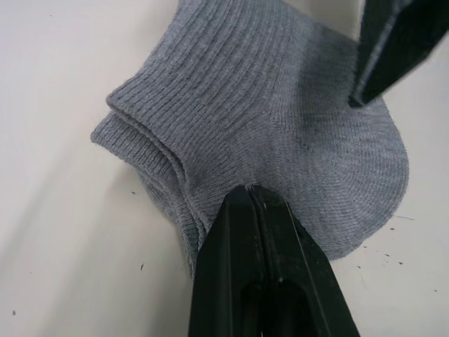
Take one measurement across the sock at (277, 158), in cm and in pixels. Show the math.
Physical size ≈ 9.4 cm
Edge pixels: (170, 24), (351, 251)
Apparent size = √((351 - 170)² + (251 - 24)²) = 290 px
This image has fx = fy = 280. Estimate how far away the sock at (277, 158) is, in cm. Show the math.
Distance from the camera = focal length · physical size / apparent size = 280 · 9.4 / 290 = 9.1 cm
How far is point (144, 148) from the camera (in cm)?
7.7
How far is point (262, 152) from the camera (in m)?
0.099
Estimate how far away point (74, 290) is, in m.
0.110
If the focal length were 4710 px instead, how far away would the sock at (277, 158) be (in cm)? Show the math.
Distance from the camera = focal length · physical size / apparent size = 4710 · 9.4 / 290 = 152.7 cm
